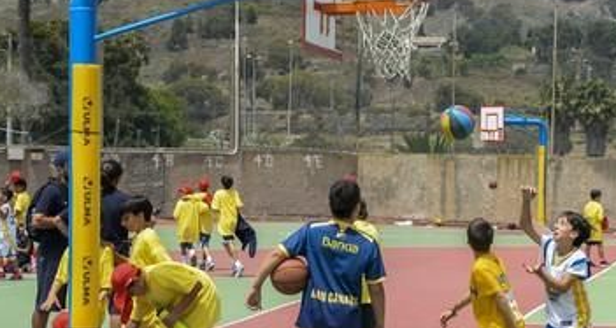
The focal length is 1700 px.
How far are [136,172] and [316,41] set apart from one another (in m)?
42.7

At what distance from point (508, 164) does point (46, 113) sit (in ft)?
61.9

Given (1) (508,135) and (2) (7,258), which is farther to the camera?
(1) (508,135)

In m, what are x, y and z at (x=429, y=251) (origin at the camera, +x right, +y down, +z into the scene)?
(2.96, 2.15, 41.48)

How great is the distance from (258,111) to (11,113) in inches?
738

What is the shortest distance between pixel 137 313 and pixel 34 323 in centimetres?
371

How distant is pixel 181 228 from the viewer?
30.7m

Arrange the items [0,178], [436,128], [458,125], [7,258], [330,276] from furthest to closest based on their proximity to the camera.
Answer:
[436,128] > [0,178] > [458,125] > [7,258] > [330,276]

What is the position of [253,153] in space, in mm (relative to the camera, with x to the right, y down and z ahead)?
(-1848, -358, 58082)

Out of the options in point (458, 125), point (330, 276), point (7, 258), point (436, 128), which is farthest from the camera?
point (436, 128)

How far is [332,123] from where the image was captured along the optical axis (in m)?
64.2

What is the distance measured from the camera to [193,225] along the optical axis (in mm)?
30663

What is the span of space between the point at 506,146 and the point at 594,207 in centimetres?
2969

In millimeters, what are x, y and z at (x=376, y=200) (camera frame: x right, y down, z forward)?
(2415, 1301, 60006)

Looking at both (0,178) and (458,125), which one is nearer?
(458,125)

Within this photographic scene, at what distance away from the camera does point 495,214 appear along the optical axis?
58232mm

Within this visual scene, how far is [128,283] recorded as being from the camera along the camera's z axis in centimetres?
1309

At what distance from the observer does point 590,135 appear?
219ft

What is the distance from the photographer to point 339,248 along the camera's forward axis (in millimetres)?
12029

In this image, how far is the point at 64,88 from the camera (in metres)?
71.8

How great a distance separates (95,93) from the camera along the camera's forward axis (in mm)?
13153

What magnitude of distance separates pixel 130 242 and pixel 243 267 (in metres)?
18.3
